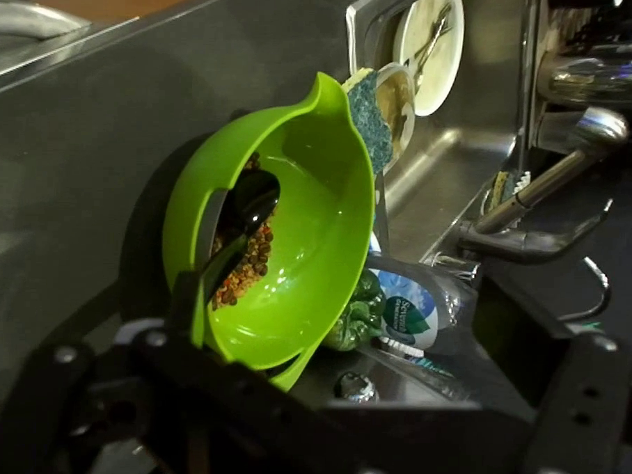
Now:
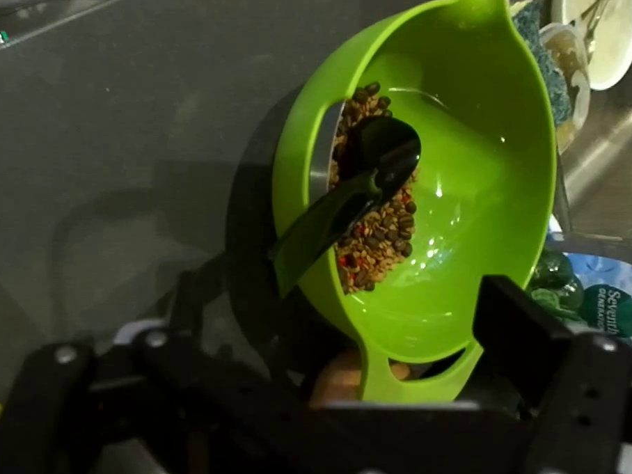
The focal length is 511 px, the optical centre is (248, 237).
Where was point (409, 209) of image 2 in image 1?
[268, 238]
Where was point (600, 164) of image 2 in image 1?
[417, 174]
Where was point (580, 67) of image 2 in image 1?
[409, 100]
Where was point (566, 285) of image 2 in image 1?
[375, 297]
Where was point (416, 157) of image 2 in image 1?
[275, 201]
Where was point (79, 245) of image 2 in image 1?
out of view
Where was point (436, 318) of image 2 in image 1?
[278, 333]
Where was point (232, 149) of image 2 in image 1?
[129, 195]
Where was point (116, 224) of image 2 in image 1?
[27, 264]
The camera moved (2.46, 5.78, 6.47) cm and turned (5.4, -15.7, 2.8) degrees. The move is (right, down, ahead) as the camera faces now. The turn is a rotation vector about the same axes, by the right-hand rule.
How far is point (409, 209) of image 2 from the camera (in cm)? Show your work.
Same point in image 1: (268, 238)
Lens distortion: small
Without the rotation = (268, 238) rotated by (-5.4, 15.7, -2.8) degrees = (415, 283)
Shift in y = 283 - 209 = 74 px
Pixels from centre = 283 - 237 = 46 px
Depth = (focal length · move down - pixels from centre · move ahead) / shift = (511 · 5.78 - 46 · 6.47) / 74 = (2953.58 - 297.62) / 74 = 2655.96 / 74 = 35.9 cm
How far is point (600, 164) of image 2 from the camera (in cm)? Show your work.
Same point in image 1: (417, 174)
Lens distortion: small
Without the rotation = (417, 174) rotated by (-5.4, 15.7, -2.8) degrees = (588, 204)
Shift in y = 204 - 164 = 40 px
Pixels from centre = 204 - 237 = -33 px
Depth = (focal length · move down - pixels from centre · move ahead) / shift = (511 · 5.78 - (-33) · 6.47) / 40 = (2953.58 - (-213.51)) / 40 = 3167.09 / 40 = 79.2 cm
